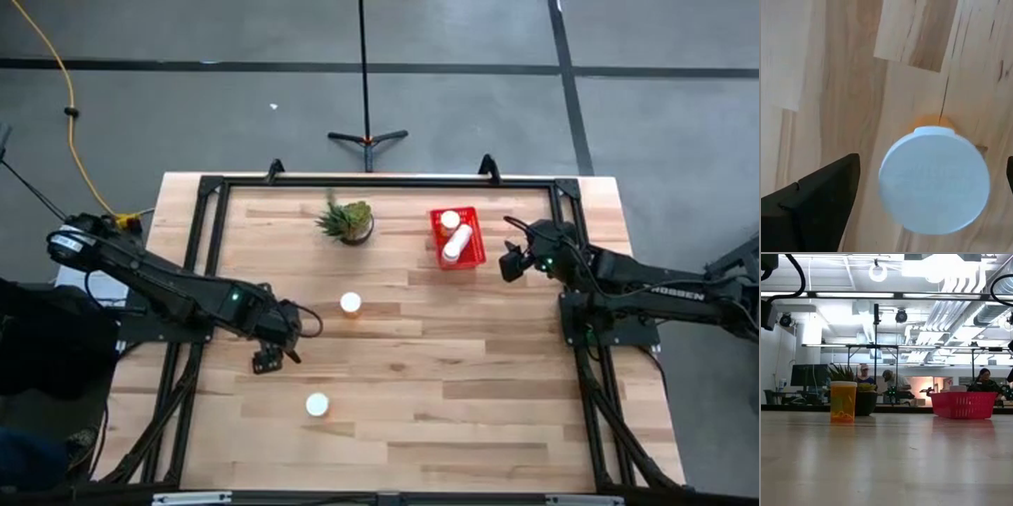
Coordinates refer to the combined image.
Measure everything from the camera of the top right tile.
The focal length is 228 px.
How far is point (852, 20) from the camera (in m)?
0.140
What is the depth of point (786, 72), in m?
0.149
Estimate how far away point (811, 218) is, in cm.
6.6
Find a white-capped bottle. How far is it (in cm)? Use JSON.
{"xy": [934, 183], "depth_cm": 9.0}
